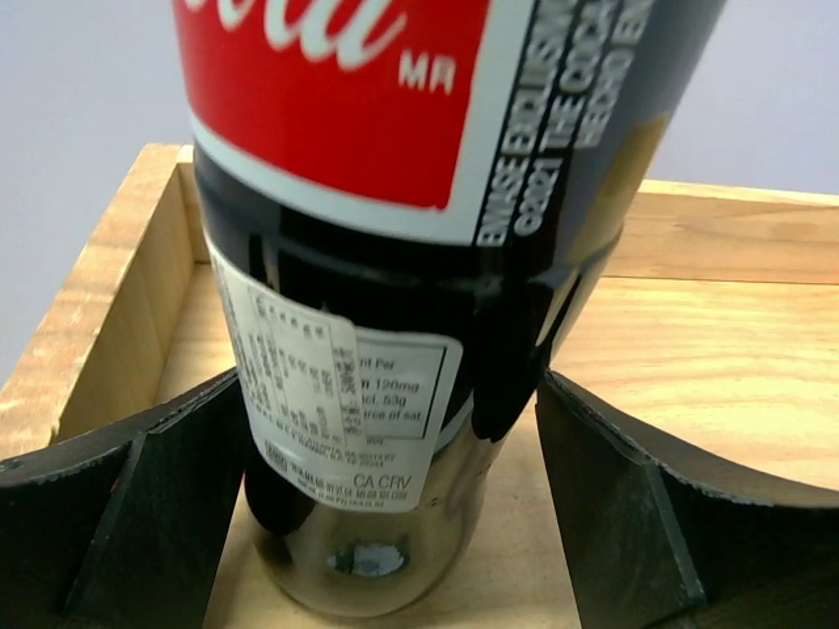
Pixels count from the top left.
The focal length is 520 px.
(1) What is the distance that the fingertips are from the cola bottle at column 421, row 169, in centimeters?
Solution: 10.1 centimeters.
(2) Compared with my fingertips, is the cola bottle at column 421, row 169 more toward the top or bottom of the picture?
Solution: Top.
